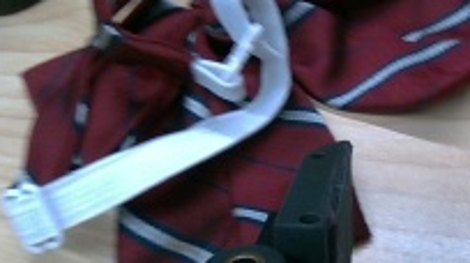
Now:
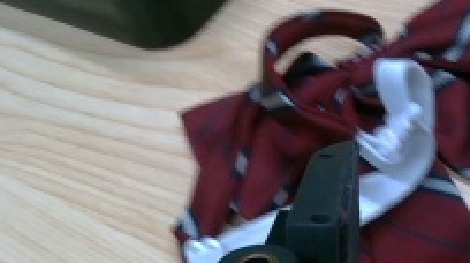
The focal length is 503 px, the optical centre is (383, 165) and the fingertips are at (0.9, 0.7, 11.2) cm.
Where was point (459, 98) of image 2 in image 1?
[321, 27]
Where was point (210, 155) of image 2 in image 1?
[48, 110]
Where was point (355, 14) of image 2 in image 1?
out of view
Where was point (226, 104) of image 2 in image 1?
[71, 59]
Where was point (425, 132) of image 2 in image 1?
[278, 59]
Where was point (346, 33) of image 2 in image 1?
out of view
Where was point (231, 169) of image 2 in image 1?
[71, 121]
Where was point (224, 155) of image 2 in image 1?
[63, 108]
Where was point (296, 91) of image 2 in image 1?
[141, 34]
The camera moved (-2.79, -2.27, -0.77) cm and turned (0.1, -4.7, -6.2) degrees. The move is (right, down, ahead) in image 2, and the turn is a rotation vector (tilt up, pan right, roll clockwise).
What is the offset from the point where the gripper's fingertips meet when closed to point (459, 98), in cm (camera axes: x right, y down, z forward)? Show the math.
Match in image 1: (321, 27)
Lens distortion: small
With the camera's turn undone = (321, 27) rotated by (-0.1, 4.7, 6.2) degrees = (378, 25)
Shift in x = 378 - 459 = -81 px
Pixels from centre = 378 - 383 = -5 px
Depth = (focal length * move right - pixels from centre * move ahead) / shift = (503 * (-2.79) - (-5) * (-0.77)) / (-81) = (-1403.37 - 3.85) / (-81) = -1407.22 / (-81) = 17.4 cm
Right of the camera = (x - centre x) * depth / focal length = (459 - 383) * 17.4 / 503 = 2.6 cm
Down from the camera = (y - centre y) * depth / focal length = (98 - 165) * 17.4 / 503 = -2.3 cm
Offset = (right, down, depth) - fingertips = (2.6, -2.3, 17.4) - (0.9, 0.7, 11.2) = (1.7, -3.0, 6.2) cm
Would the fingertips close on that exact spot? no
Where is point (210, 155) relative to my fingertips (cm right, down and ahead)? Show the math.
Match in image 1: (48, 110)
Lens distortion: small
With the camera's turn undone = (48, 110) rotated by (-0.1, 4.7, 6.2) degrees = (112, 82)
Shift in x = 112 - 210 = -98 px
Pixels from centre = 112 - 383 = -271 px
Depth = (focal length * move right - pixels from centre * move ahead) / shift = (503 * (-2.79) - (-271) * (-0.77)) / (-98) = (-1403.37 - 208.67) / (-98) = -1612.04 / (-98) = 16.4 cm
Right of the camera = (x - centre x) * depth / focal length = (210 - 383) * 16.4 / 503 = -5.6 cm
Down from the camera = (y - centre y) * depth / focal length = (155 - 165) * 16.4 / 503 = -0.3 cm
Offset = (right, down, depth) - fingertips = (-5.6, -0.3, 16.4) - (0.9, 0.7, 11.2) = (-6.5, -1.0, 5.2) cm
Would the fingertips close on that exact spot? no
